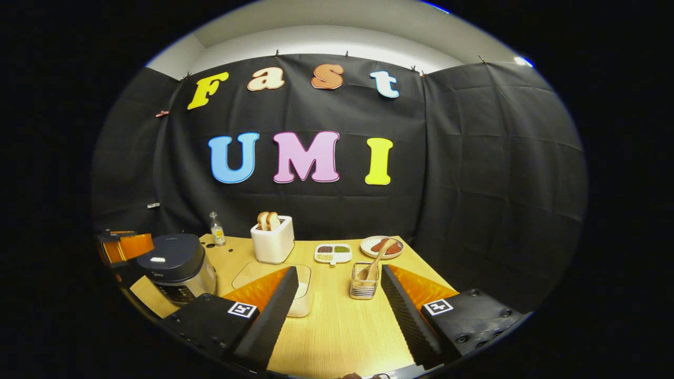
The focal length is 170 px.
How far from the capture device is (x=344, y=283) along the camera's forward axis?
0.496 m

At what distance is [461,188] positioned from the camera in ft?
2.746

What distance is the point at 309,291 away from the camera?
0.448 m

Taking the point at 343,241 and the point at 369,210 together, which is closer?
the point at 343,241

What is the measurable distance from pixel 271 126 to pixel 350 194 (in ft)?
2.073

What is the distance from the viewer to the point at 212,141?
726 millimetres

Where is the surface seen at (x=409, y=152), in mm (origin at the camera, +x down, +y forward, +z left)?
(-317, 1042, -483)

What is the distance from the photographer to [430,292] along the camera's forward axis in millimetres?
80

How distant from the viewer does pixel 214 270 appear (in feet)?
1.288

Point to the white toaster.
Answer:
[272, 240]

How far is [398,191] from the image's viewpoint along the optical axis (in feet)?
3.444

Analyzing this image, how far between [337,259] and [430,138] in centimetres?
108.0

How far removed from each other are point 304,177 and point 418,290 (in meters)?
0.860

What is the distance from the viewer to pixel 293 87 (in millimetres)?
779

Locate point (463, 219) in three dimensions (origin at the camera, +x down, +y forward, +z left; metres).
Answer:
(0.179, 0.803, -0.755)

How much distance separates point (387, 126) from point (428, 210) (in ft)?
2.311

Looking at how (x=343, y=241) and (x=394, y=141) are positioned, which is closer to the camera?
(x=343, y=241)

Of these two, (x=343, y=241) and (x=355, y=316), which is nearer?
(x=355, y=316)

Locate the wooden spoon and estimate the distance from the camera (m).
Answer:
[380, 257], 0.467 m
